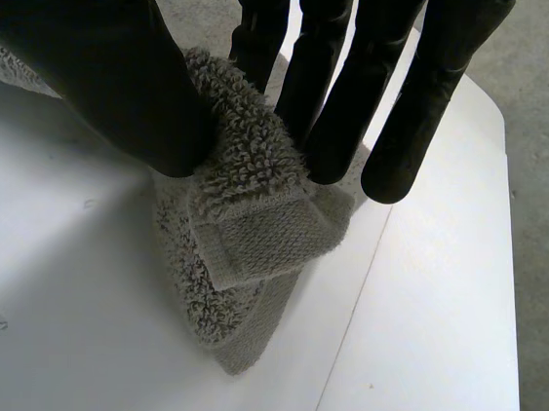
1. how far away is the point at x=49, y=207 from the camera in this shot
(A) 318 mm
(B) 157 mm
(B) 157 mm
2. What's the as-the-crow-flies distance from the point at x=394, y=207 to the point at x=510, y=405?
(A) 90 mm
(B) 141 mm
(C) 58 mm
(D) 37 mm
(B) 141 mm
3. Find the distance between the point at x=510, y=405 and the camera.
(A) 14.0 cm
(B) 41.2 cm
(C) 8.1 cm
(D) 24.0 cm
(D) 24.0 cm
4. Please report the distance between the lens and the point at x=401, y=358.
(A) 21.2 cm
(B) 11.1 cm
(A) 21.2 cm
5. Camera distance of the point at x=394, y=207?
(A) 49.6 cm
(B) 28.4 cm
(B) 28.4 cm
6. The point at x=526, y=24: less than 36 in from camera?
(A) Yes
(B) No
(A) Yes
